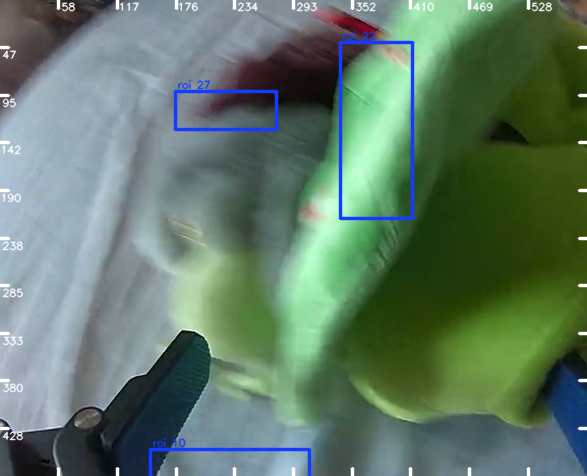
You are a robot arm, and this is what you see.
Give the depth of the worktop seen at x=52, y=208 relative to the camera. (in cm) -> 29.9 centimetres
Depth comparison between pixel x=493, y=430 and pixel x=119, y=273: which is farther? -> pixel x=119, y=273
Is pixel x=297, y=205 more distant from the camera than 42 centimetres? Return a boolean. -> false
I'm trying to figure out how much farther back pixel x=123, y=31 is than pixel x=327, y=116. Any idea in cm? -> 22.4 centimetres
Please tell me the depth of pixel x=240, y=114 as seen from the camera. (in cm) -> 20.6 centimetres
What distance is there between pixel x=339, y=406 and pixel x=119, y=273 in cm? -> 17.0 centimetres
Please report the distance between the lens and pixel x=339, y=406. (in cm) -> 19.4 centimetres
